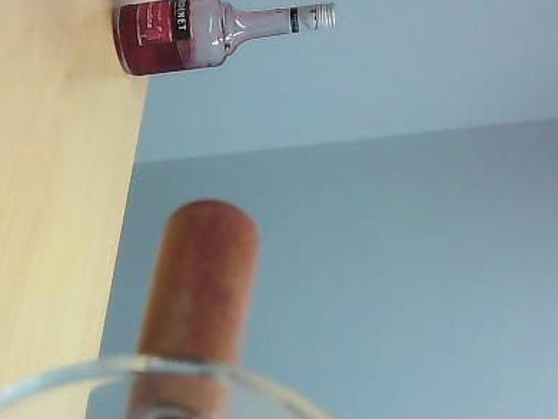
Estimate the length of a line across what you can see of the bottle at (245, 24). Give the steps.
Actual size ≈ 27.3 cm
Opposite edges: (116, 42), (334, 13)
Apparent size = √((334 - 116)² + (42 - 13)²) = 220 px
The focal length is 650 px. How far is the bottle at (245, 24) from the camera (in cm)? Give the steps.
Depth = focal length × actual size / apparent size = 650 × 27.3 / 220 = 80.7 cm
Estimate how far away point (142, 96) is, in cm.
92.6
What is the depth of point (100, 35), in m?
0.786
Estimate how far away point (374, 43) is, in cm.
184.0
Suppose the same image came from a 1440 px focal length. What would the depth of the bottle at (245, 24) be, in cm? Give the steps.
Depth = focal length × actual size / apparent size = 1440 × 27.3 / 220 = 178.7 cm
